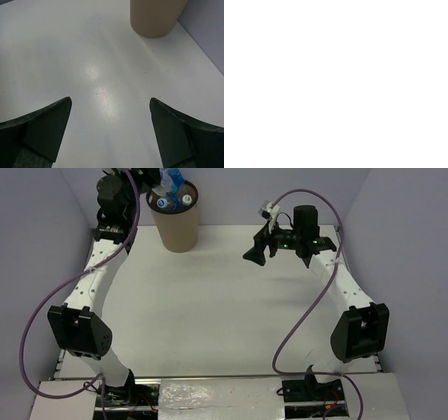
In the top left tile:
> Work out how far the counter at (101, 94) is from the point at (154, 139). Reply in plain English.
Roughly 19.4 centimeters in a straight line.
> Need the closer of the counter at (101, 94) and the point at (54, 127) to the camera. Reply in plain English.
Pretty sure it's the point at (54, 127).
> The point at (115, 116) — depth? Reply in plain English.
About 39.6 centimeters from the camera.
> How far from the camera would you say the point at (44, 63) is? Reply in plain English.
46.9 centimeters, roughly.
> need distance the point at (176, 103) to the point at (54, 127)
Reply in plain English.
About 36.9 centimeters.
> For this image, determine the depth of the point at (154, 139). Reply in plain English.
About 36.9 centimeters from the camera.
